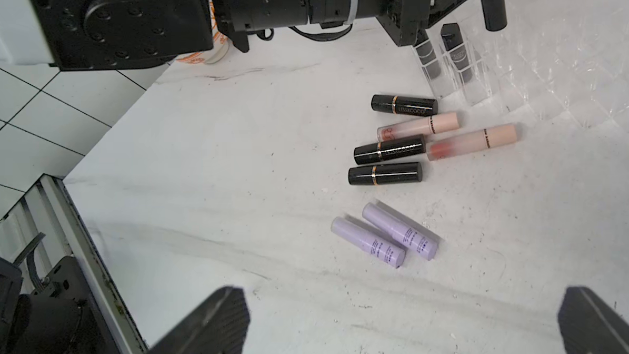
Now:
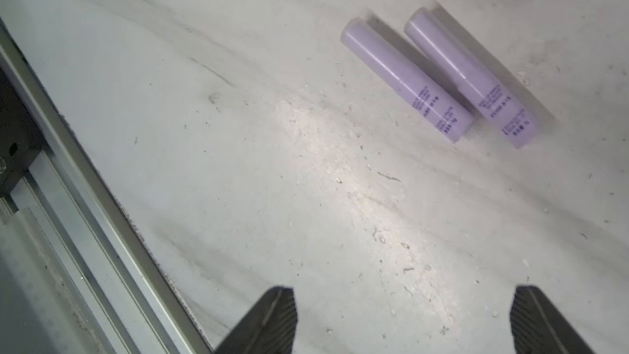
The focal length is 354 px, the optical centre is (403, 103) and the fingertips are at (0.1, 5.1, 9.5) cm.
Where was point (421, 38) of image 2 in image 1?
[370, 216]
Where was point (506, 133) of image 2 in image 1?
[419, 252]
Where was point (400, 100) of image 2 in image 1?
[366, 255]
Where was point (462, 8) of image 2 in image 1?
[390, 199]
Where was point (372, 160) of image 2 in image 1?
[354, 299]
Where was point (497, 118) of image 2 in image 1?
[412, 245]
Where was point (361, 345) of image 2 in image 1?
out of view
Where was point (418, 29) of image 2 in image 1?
[368, 213]
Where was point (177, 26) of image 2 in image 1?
[235, 252]
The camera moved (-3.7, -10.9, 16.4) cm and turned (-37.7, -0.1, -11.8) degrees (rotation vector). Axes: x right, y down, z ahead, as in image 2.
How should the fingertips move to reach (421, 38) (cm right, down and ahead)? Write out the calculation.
Match in image 1: (370, 216)
Lens distortion: small, but non-square pixels can throw off triangulation
Depth by eye ≈ 17.9 cm
Right of the camera ≈ 0.9 cm
Down from the camera ≈ -3.1 cm
From the fingertips = (right, down, depth) − fingertips = (0.9, -3.1, 17.9) − (0.1, 5.1, 9.5) = (0.8, -8.2, 8.4) cm
Between the fingers? no
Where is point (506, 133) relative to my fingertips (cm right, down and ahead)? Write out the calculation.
Match in image 1: (419, 252)
Lens distortion: small, but non-square pixels can throw off triangulation
Depth by eye ≈ 17.0 cm
Right of the camera ≈ 5.0 cm
Down from the camera ≈ 1.3 cm
From the fingertips = (right, down, depth) − fingertips = (5.0, 1.3, 17.0) − (0.1, 5.1, 9.5) = (4.9, -3.8, 7.5) cm
Between the fingers? no
